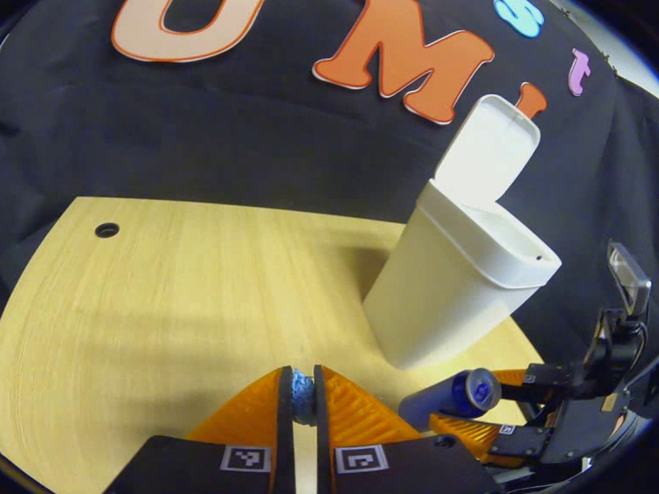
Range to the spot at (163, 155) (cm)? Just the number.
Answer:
46.9
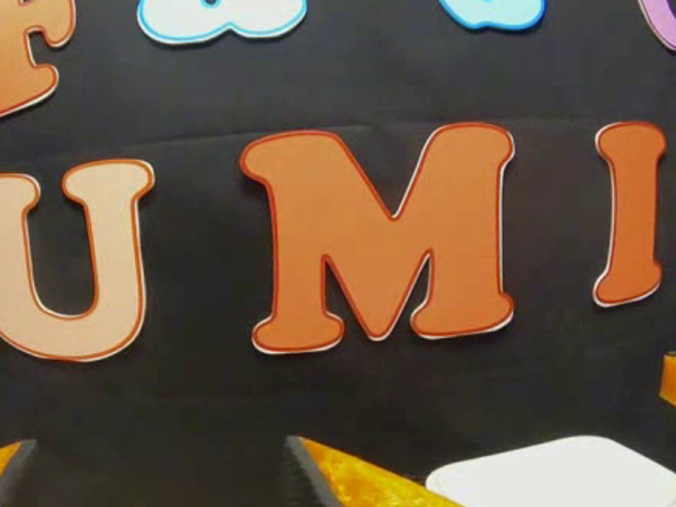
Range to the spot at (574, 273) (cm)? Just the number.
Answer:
64.1
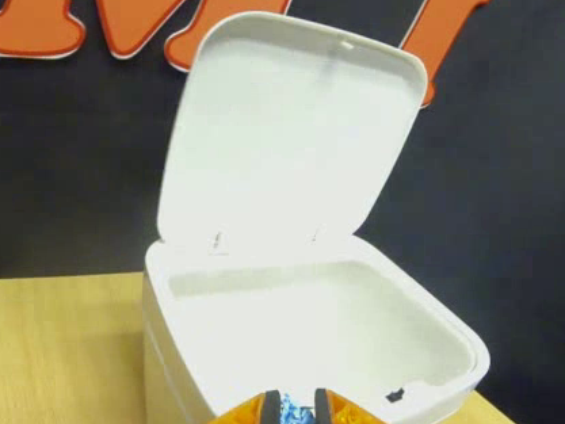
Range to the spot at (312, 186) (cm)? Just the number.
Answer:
35.4
